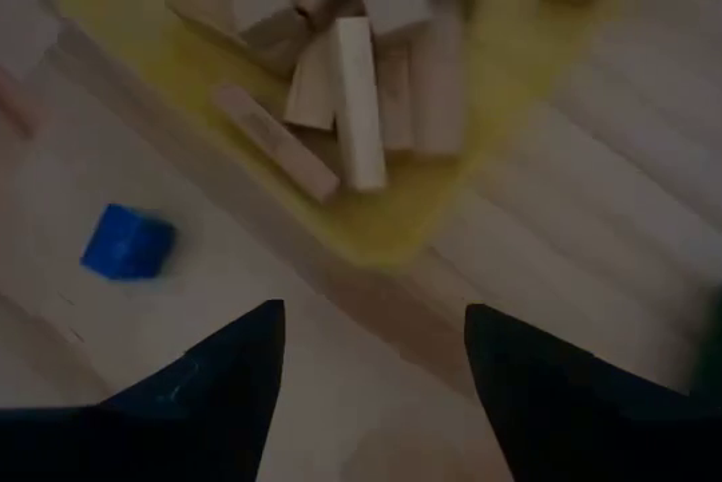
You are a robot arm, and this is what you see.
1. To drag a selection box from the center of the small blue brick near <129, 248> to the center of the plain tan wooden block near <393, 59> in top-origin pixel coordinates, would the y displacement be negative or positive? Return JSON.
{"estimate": "negative"}
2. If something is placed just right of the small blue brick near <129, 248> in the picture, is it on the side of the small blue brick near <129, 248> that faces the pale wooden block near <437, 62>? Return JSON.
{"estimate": "yes"}
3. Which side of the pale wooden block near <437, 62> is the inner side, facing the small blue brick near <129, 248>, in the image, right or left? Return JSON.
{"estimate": "left"}
